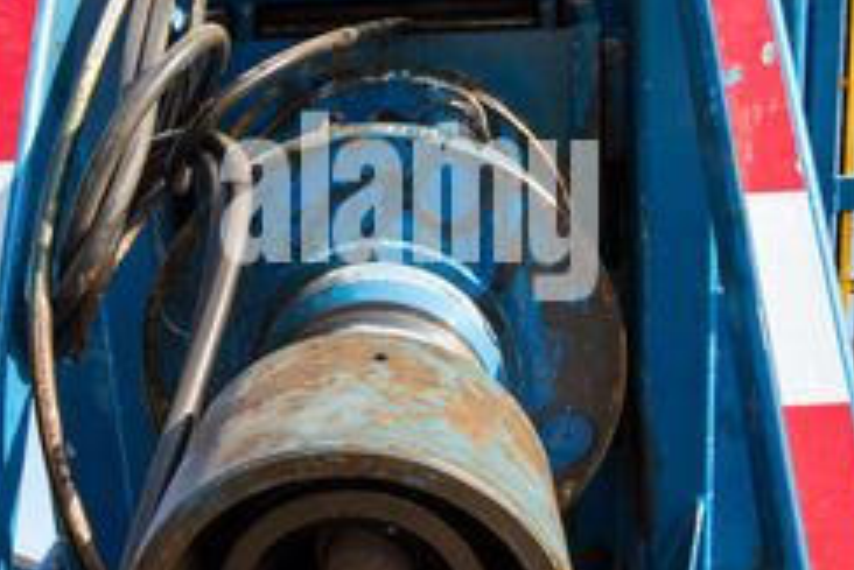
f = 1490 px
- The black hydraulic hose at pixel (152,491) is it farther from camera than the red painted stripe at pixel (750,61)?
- No
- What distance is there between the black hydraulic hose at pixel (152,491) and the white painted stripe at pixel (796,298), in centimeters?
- Around 44.1 centimeters.
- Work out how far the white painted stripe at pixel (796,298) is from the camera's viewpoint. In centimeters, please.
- Roughly 99.7 centimeters.
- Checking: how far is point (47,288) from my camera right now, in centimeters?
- I'd say 104.8 centimeters.
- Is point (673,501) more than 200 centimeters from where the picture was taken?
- No
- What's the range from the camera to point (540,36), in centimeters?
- The depth is 142.7 centimeters.
